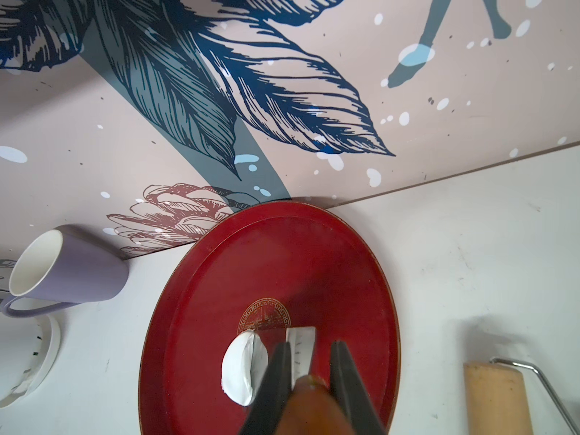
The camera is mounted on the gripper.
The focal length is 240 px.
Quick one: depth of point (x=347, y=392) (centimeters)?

6.3 centimeters

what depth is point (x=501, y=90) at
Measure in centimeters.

22.1 centimeters

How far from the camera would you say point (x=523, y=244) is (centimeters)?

22.4 centimeters

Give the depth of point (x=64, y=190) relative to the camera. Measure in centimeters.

32.0 centimeters

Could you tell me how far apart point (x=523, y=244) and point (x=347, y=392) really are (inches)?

10.7 inches

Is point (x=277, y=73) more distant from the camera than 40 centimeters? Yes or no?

no

